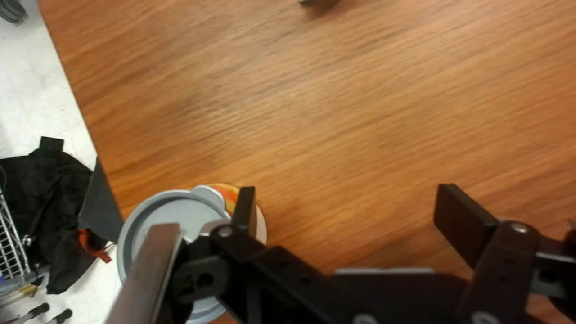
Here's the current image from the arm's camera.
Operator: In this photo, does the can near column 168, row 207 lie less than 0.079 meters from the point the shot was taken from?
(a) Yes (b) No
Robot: (b)
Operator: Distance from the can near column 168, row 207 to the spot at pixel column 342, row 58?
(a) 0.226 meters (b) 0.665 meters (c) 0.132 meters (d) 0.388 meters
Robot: (c)
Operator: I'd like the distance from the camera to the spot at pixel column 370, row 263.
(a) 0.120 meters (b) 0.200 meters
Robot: (b)
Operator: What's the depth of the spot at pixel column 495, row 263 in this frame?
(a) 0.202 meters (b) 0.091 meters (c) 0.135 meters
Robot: (b)
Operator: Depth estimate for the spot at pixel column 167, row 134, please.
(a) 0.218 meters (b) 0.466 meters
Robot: (a)
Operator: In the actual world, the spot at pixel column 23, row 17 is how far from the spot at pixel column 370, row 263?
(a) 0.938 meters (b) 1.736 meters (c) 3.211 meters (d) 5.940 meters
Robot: (b)
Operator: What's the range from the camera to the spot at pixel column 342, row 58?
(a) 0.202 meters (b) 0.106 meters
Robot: (a)
